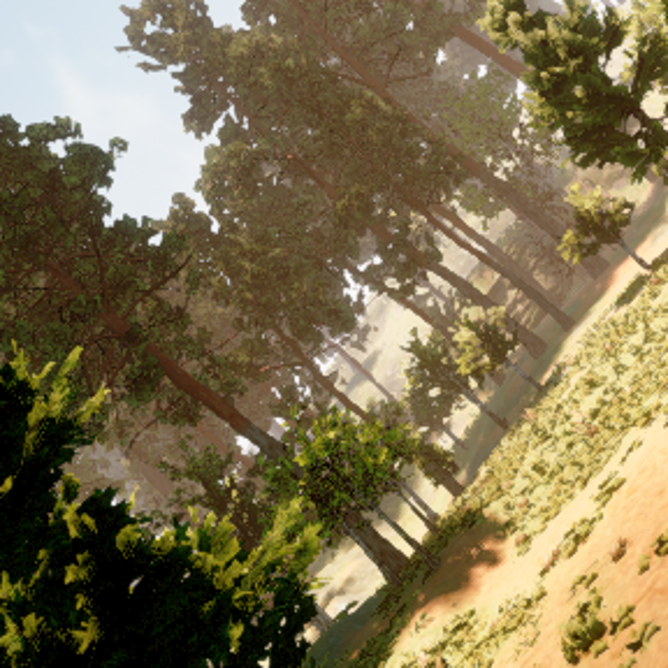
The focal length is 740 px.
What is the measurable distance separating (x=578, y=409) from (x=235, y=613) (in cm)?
1929

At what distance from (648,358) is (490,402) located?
30.4 meters

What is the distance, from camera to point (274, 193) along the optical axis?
51250mm

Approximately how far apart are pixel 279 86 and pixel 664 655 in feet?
140

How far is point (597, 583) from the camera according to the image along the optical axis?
1215 centimetres

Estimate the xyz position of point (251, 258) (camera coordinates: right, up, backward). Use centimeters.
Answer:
(-462, 466, -4378)

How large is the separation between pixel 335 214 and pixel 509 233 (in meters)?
32.3

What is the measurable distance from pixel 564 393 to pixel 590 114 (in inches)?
373

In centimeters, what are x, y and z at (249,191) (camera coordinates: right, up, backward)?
(-533, 949, -4805)

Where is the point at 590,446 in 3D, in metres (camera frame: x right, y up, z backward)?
(6.61, -2.77, -18.99)

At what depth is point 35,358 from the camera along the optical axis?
33755mm

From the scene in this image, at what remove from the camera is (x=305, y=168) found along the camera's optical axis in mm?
46030

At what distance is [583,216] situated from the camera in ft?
109

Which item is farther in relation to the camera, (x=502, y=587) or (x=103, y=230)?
(x=103, y=230)

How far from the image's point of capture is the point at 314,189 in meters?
52.1

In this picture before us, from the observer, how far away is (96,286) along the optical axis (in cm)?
3389

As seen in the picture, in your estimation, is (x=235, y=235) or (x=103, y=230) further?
(x=235, y=235)

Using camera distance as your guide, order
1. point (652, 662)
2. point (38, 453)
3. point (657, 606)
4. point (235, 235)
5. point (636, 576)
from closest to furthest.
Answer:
point (38, 453) < point (652, 662) < point (657, 606) < point (636, 576) < point (235, 235)

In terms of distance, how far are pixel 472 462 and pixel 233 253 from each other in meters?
18.9

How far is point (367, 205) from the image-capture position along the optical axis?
44712 millimetres

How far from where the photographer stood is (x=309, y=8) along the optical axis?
51696 millimetres

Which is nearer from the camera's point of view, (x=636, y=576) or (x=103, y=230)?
(x=636, y=576)

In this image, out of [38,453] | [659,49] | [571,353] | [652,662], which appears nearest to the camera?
[38,453]
